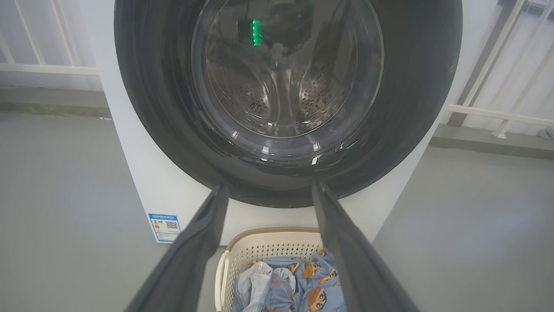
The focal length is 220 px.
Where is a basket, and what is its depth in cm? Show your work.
Position in the image: (268, 236)
Edge pixels: (214, 286), (305, 227)
Apparent span = √((305 - 214)² + (286 - 227)²) = 108 px
Real span ≈ 22.2 cm
Depth = focal length × real span / apparent span = 220 × 22.2 / 108 = 45.2 cm
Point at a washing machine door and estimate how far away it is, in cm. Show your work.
Position in the image: (415, 108)
Edge pixels: (132, 104), (442, 104)
Apparent span = 442 - 132 = 310 px
Real span ≈ 45.3 cm
Depth = focal length × real span / apparent span = 220 × 45.3 / 310 = 32.1 cm
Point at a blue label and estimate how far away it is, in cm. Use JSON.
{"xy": [164, 225], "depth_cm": 50.3}
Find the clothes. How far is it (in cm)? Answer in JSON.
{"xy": [298, 281], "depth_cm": 46.2}
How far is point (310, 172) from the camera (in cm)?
40.2
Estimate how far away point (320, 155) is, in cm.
40.8
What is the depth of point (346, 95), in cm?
36.7
